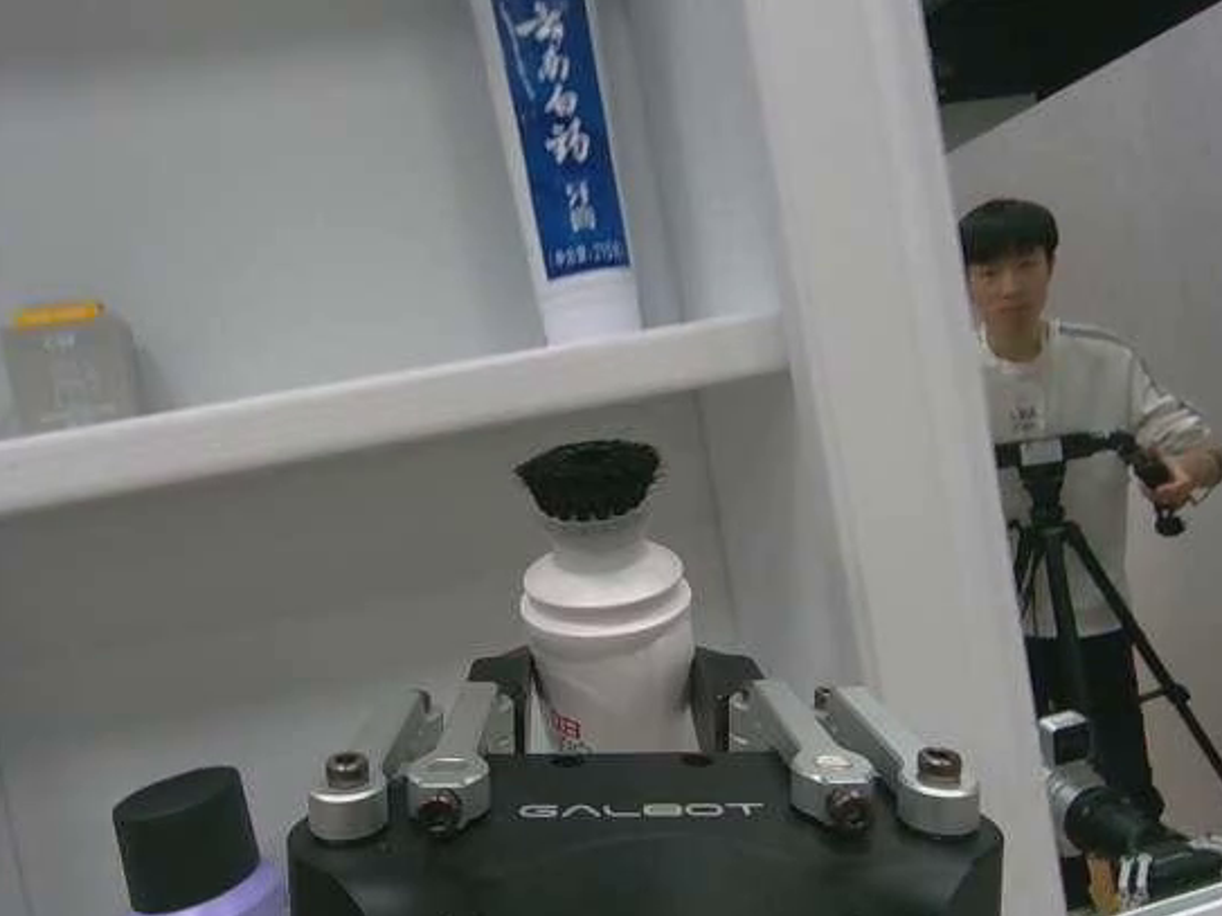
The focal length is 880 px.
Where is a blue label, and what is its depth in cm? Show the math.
Location: (556, 127)
Edges: (514, 101), (596, 87)
Size in the image = sqrt((596 - 514)^2 + (101 - 87)^2) = 83 px
True size ≈ 2.6 cm
Depth = focal length * true size / size in the image = 880 * 2.6 / 83 = 27.6 cm
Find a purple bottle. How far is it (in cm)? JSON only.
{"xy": [201, 912], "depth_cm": 23.0}
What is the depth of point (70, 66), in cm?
29.7
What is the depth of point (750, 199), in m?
0.242
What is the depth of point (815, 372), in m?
0.226
